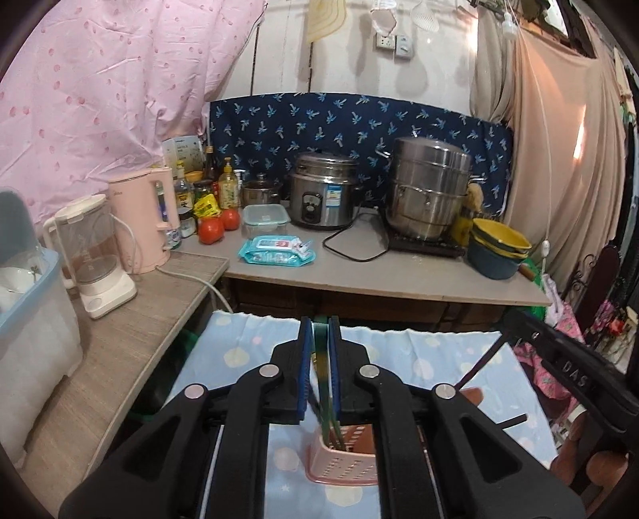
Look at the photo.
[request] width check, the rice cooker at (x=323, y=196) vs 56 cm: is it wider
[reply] No
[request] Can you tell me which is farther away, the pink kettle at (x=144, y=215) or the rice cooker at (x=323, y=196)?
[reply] The rice cooker is the farther one.
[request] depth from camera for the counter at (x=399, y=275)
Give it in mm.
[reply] Roughly 652 mm from the viewpoint.
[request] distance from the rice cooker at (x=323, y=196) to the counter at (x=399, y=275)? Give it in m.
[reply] It comes to 0.35 m.
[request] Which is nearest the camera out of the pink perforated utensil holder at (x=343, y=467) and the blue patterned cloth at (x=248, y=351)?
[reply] The pink perforated utensil holder is in front.
